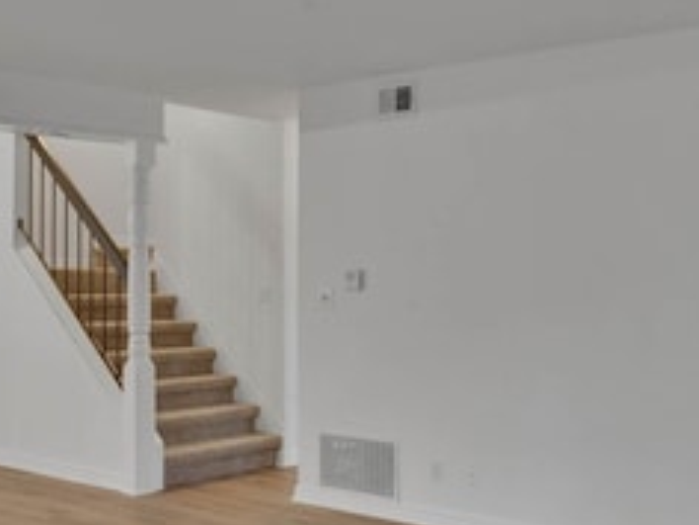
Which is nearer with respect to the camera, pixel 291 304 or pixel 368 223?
pixel 368 223

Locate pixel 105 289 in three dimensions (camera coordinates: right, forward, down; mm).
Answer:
(-1741, 7753, 200)

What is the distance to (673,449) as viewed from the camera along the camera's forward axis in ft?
13.9

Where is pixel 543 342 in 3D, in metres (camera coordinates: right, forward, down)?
(0.98, 4.79, 0.41)

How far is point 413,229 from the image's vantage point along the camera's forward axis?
541 centimetres

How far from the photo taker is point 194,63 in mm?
5433

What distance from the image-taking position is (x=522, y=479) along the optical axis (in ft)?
16.0

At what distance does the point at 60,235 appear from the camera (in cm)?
846

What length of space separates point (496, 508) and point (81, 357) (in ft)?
11.1

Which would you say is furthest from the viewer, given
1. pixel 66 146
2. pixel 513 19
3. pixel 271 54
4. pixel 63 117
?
pixel 66 146

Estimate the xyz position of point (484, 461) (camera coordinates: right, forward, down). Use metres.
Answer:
(0.72, 5.06, 1.05)

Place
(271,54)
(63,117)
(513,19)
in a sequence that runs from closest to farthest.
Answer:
(513,19) < (271,54) < (63,117)

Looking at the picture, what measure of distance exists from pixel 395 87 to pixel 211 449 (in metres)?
2.95

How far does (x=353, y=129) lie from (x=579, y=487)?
245 cm

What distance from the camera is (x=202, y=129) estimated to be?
814 cm

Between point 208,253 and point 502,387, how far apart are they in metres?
3.71

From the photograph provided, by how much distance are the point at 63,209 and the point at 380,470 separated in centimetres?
411

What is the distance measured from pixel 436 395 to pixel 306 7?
2.20m

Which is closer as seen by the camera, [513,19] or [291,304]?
[513,19]

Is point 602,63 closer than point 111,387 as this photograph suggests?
Yes

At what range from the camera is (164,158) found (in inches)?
338

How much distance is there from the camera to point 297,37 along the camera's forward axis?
476 cm

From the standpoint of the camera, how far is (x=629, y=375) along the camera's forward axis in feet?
14.5
